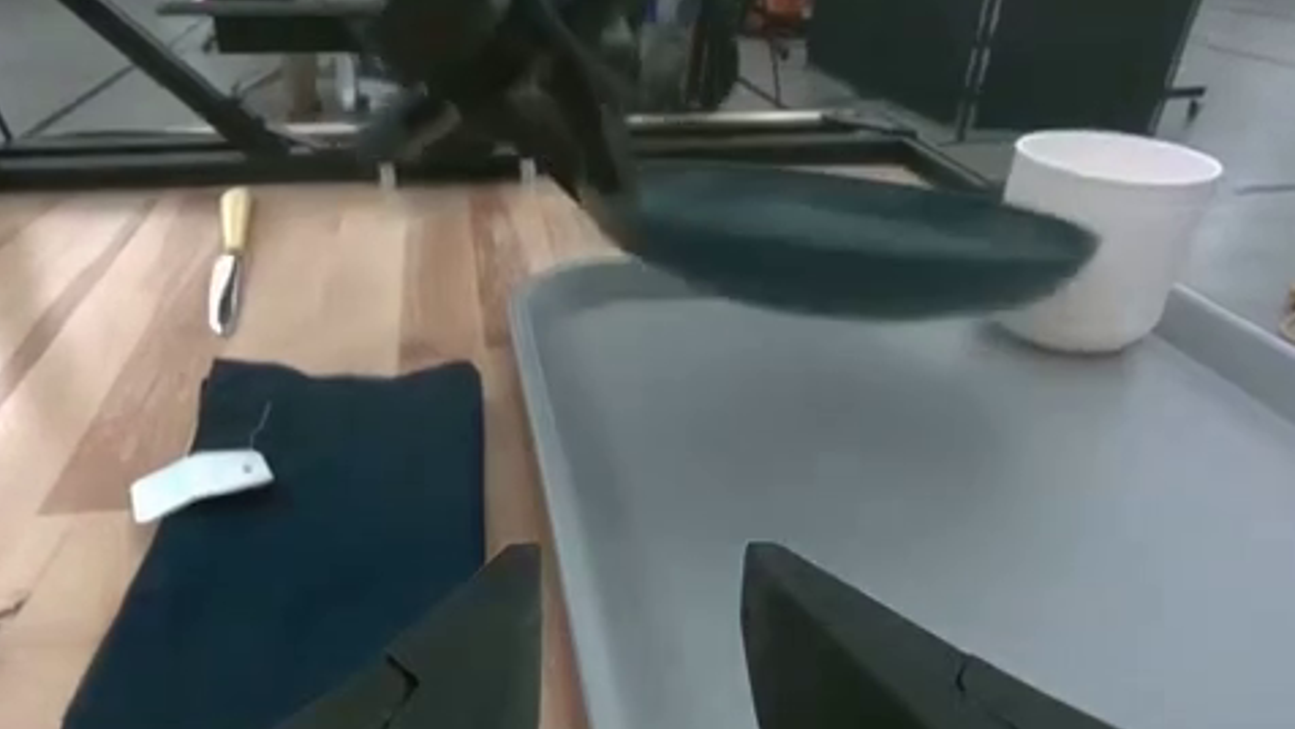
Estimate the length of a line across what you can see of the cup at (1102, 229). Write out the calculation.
True size ≈ 11.0 cm
Opposite edges: (1074, 351), (1125, 134)
Size in pixels = √((1125 − 1074)² + (351 − 134)²) = 223 px
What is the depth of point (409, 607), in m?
0.286
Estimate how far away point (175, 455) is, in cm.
36.6
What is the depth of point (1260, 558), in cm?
31.4
